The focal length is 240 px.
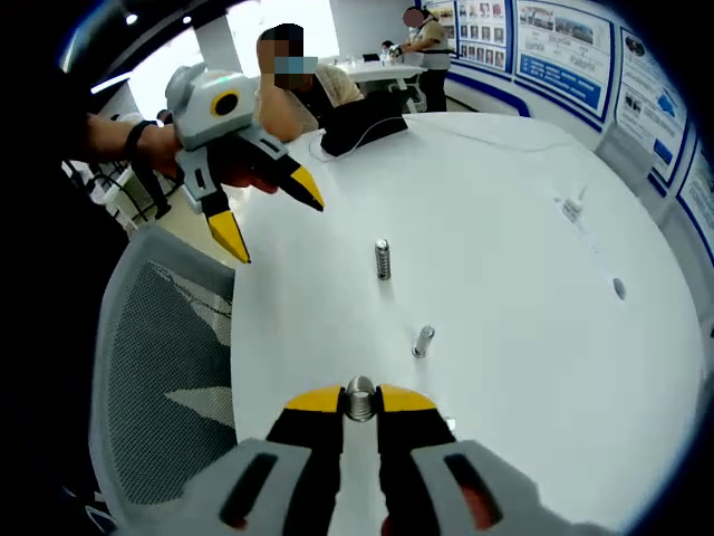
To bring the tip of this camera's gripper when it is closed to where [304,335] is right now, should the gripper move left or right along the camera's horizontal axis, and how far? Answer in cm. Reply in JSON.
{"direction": "left", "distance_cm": 6.9}

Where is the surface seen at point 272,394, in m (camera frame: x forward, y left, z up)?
(0.218, 0.096, -0.127)

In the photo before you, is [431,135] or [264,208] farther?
[431,135]

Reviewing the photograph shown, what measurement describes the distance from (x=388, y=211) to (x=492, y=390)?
27.9 cm

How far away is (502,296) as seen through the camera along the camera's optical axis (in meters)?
0.247

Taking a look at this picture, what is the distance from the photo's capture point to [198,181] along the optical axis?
0.155m

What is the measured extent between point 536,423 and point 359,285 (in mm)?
266

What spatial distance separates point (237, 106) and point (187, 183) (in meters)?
0.081

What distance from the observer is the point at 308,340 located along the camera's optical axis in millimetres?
250

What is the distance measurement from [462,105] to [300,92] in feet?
10.086

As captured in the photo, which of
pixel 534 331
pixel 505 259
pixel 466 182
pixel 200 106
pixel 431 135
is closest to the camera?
pixel 200 106

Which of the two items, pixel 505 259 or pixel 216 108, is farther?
pixel 505 259

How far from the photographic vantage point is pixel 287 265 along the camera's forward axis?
0.313m

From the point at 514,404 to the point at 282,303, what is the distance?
0.294 metres

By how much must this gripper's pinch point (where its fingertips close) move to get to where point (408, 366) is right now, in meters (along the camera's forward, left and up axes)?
(0.096, -0.044, -0.029)

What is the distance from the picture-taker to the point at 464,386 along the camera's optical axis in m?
0.200

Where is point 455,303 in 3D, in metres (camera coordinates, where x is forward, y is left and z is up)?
(0.252, -0.107, -0.030)

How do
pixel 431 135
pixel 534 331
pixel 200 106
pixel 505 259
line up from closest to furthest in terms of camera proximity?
pixel 200 106 < pixel 534 331 < pixel 505 259 < pixel 431 135

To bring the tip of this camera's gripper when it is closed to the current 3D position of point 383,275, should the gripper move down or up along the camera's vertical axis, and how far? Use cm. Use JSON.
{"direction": "up", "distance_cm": 6.3}

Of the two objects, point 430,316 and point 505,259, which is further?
point 505,259

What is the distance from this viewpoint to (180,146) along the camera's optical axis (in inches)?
5.86

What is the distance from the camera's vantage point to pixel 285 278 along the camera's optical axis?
0.985ft

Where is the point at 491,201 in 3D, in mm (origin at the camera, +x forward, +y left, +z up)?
(336, -217, 126)

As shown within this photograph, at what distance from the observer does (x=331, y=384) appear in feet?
0.722

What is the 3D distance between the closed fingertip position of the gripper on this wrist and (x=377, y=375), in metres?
0.102

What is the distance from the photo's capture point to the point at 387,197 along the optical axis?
0.366 metres
